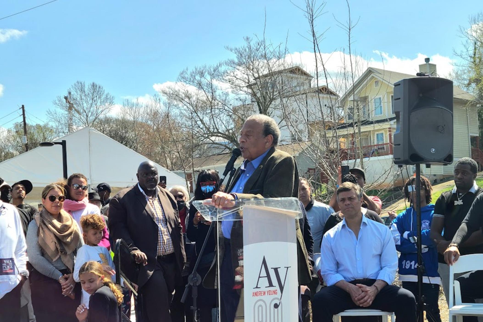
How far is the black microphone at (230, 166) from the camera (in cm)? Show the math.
Edge pixels: (235, 148), (221, 184)
True span parallel to the image plane ≈ 30.2 cm
Span in pixels = √((235 − 221)² + (184 − 148)²) = 39 px
Focal length ≈ 450 px
Distance from the camera = focal length × true span / span in pixels = 450 × 30.2 / 39 = 348.5 cm
